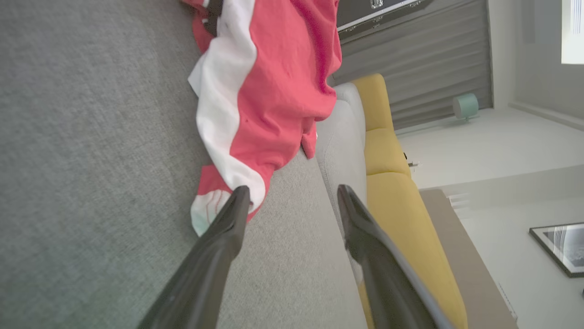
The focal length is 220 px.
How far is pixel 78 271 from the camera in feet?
0.306

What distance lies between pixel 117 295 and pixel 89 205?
0.150 feet

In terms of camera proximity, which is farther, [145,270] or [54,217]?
[145,270]

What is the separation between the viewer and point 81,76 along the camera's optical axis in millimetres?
108

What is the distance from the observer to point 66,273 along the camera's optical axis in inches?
3.52

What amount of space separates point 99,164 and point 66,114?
0.026 m

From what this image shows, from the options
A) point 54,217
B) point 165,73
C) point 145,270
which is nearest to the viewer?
point 54,217

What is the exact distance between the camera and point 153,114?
0.142 meters

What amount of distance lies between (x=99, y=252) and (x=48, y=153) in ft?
0.162

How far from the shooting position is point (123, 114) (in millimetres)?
124

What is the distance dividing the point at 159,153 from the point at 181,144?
0.78 inches

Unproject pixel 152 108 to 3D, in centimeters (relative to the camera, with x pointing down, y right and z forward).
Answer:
(-4.2, -9.0, 14.1)

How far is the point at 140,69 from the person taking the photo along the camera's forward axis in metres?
0.138

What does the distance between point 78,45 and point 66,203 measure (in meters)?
0.082

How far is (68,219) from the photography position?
0.307 ft

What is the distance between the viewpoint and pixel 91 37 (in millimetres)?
115

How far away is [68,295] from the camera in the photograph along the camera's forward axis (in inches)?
3.48

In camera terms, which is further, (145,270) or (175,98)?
(175,98)

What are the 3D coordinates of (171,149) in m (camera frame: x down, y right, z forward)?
(-0.017, -0.081, 0.149)

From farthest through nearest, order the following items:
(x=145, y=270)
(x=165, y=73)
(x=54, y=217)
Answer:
(x=165, y=73), (x=145, y=270), (x=54, y=217)

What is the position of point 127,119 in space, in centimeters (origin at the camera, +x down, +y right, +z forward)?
(-3.2, -9.5, 12.5)

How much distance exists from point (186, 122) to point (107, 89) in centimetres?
5.1

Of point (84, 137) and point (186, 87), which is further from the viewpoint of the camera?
point (186, 87)
